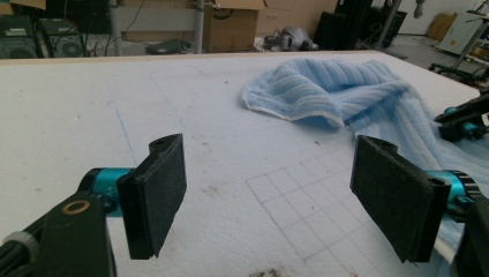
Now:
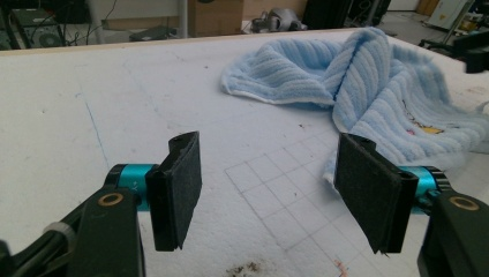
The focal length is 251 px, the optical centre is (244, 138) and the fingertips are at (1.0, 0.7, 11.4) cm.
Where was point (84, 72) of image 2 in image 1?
[114, 82]
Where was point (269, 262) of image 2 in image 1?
[289, 270]
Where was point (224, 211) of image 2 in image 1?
[246, 219]
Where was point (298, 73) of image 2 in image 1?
[311, 88]
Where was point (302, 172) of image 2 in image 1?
[319, 187]
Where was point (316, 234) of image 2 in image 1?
[333, 247]
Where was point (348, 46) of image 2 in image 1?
[362, 68]
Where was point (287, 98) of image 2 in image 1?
[301, 113]
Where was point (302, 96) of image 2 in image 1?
[313, 110]
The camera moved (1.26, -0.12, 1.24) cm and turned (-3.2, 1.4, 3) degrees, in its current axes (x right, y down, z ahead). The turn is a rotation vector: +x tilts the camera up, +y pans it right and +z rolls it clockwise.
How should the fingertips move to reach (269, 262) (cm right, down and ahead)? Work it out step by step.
In image 1: (289, 270)
Lens distortion: small
Corrected for the turn = (289, 270) rotated by (3.2, -1.4, -3) degrees = (288, 250)
Disparity in x = 288 - 269 = 19 px
Pixels from centre = 288 - 244 = 44 px
Depth = (focal length * move right - pixels from centre * move ahead) / disparity = (251 * 1.26 - 44 * 1.24) / 19 = (316.26 - 54.56) / 19 = 261.7 / 19 = 13.8 cm
Right of the camera = (x - centre x) * depth / focal length = (269 - 244) * 13.8 / 251 = 1.4 cm
Down from the camera = (y - centre y) * depth / focal length = (262 - 138) * 13.8 / 251 = 6.8 cm
Offset = (right, down, depth) - fingertips = (1.4, 6.8, 13.8) - (1.0, 0.7, 11.4) = (0.4, 6.1, 2.4) cm
Between the fingers? no
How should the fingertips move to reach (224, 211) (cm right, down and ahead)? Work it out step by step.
In image 1: (246, 219)
Lens distortion: small
Corrected for the turn = (246, 219) rotated by (3.2, -1.4, -3) degrees = (244, 204)
Disparity in x = 244 - 224 = 20 px
Pixels from centre = 244 - 244 = 0 px
Depth = (focal length * move right - pixels from centre * move ahead) / disparity = (251 * 1.26 - 0 * 1.24) / 20 = (316.26 - 0) / 20 = 316.26 / 20 = 15.8 cm
Right of the camera = (x - centre x) * depth / focal length = (224 - 244) * 15.8 / 251 = -1.3 cm
Down from the camera = (y - centre y) * depth / focal length = (211 - 138) * 15.8 / 251 = 4.6 cm
Offset = (right, down, depth) - fingertips = (-1.3, 4.6, 15.8) - (1.0, 0.7, 11.4) = (-2.3, 3.9, 4.4) cm
Between the fingers? no
